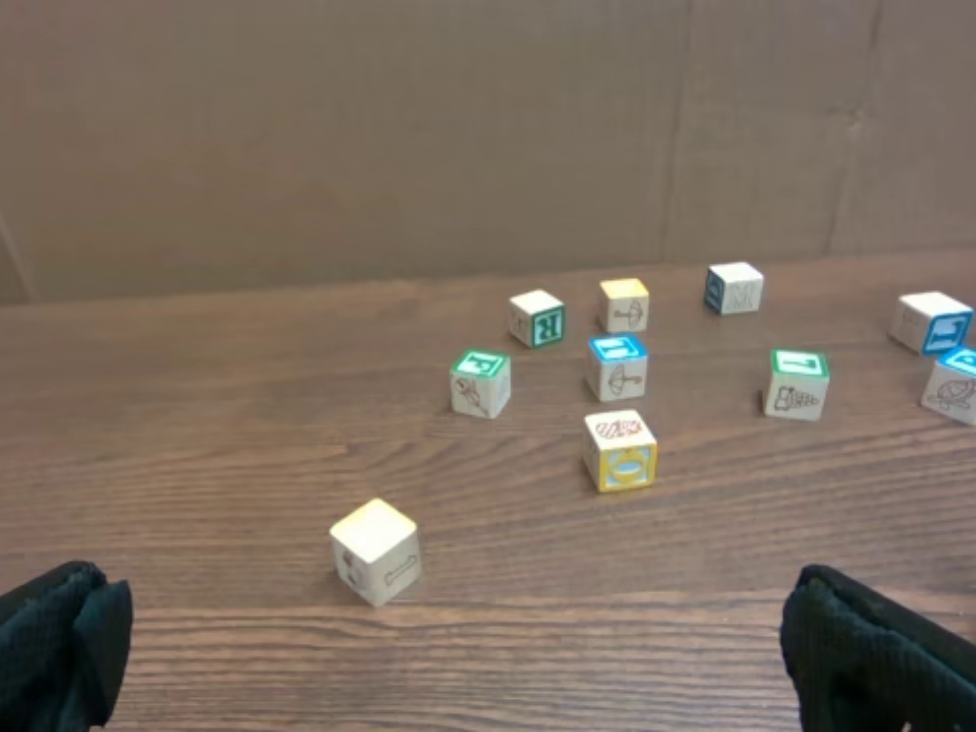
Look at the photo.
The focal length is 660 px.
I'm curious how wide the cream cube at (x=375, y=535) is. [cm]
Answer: 4.1 centimeters
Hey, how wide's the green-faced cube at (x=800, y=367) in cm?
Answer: 3.0 centimeters
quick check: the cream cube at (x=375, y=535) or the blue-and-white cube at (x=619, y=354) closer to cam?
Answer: the cream cube
